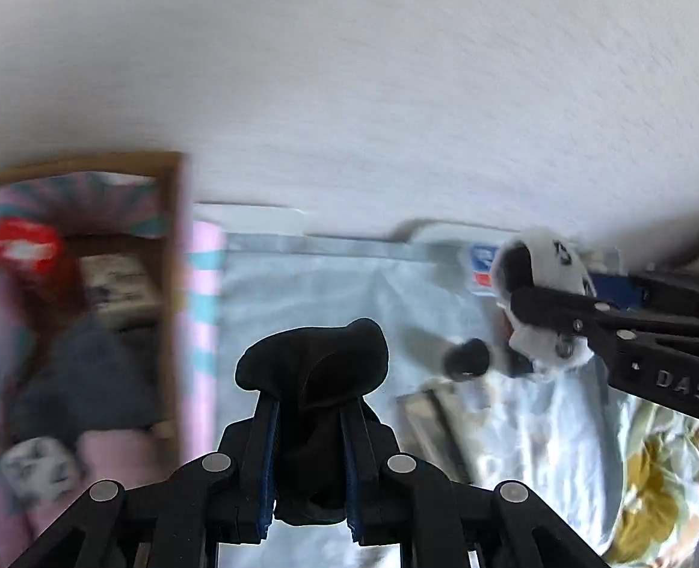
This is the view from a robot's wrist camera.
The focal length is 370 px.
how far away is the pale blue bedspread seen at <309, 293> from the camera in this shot 30.6 cm.
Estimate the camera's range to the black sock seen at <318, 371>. 10.4 cm.
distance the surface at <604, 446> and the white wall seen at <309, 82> 47.2 cm.
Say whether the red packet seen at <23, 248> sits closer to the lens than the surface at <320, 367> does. No.
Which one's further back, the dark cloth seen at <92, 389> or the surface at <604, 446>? The surface at <604, 446>.
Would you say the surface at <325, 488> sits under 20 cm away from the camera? Yes.
